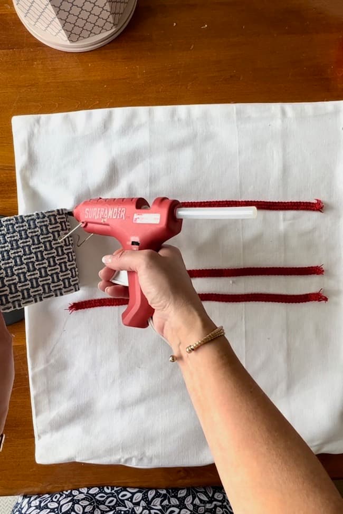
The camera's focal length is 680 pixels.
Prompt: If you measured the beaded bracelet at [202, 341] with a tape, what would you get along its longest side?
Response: 72 millimetres

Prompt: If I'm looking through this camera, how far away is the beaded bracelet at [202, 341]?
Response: 778 millimetres

